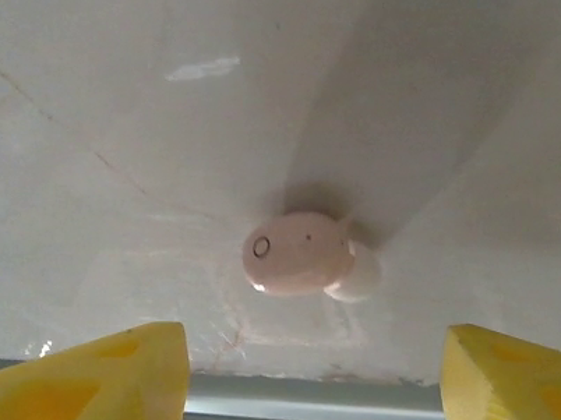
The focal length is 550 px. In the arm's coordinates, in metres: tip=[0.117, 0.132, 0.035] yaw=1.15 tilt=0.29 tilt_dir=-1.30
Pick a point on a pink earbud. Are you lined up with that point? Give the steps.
Pink earbud: pixel (299, 253)
Going straight down, the gripper lands at: (331, 283)
Gap right in the picture ≈ -0.006 m
Gap up in the picture ≈ 0.007 m
Picture right, in the arm's axes = (cos(yaw), sin(yaw)) = (cos(1.15), sin(1.15)) = (0.408, 0.913)
Picture up, in the arm's axes = (-sin(yaw), cos(yaw)) = (-0.913, 0.408)
Move = gap right × picture right + gap up × picture up = -0.006 × (0.408, 0.913) + 0.007 × (-0.913, 0.408) = (-0.009, -0.003) m
Goal = tip + move = (0.117, 0.132) + (-0.009, -0.003) = (0.108, 0.129) m
Distance to move = √((-0.009)² + (-0.003)²) = 0.009 m
Lined up (within 0.02 m)? 0.009 < 0.02, so yes
